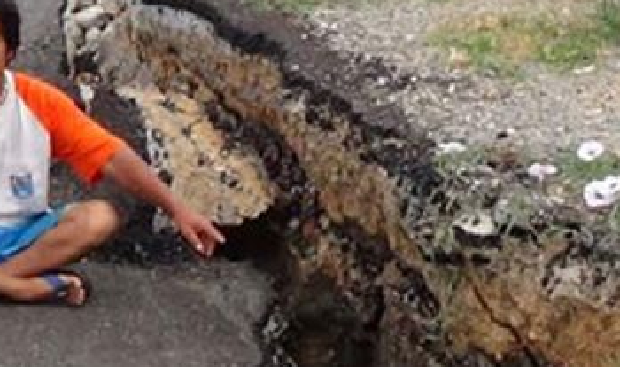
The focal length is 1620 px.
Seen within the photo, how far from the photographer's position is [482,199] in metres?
4.15

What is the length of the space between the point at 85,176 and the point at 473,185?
4.06 ft

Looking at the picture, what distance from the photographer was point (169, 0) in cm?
625

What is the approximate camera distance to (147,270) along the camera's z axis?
502cm

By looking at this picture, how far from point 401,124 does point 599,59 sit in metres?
0.81

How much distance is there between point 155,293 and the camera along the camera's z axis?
15.8 feet

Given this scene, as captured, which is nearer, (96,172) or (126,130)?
(96,172)

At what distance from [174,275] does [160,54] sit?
1.50 m

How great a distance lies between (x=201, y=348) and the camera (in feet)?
14.7

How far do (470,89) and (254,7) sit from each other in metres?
1.27

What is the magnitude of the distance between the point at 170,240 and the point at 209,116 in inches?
29.2

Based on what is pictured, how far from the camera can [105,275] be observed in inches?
193

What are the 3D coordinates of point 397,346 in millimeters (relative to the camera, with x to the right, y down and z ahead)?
(249, 463, 4585)

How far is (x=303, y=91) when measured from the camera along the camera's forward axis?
5.17 m

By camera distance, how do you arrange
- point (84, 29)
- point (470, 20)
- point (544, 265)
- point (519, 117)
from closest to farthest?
point (544, 265) < point (519, 117) < point (470, 20) < point (84, 29)

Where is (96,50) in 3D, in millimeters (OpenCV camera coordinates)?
(-911, -568, 6959)

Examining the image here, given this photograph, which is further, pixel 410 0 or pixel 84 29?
pixel 84 29

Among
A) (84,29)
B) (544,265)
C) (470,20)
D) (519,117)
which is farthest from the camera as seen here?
(84,29)

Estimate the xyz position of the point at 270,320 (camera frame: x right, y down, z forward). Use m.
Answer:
(-0.12, 0.41, 4.86)

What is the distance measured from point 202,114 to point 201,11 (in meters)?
0.41

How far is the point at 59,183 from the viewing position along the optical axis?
553 cm

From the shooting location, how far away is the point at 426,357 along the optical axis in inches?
174

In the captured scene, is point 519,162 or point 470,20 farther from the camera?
point 470,20
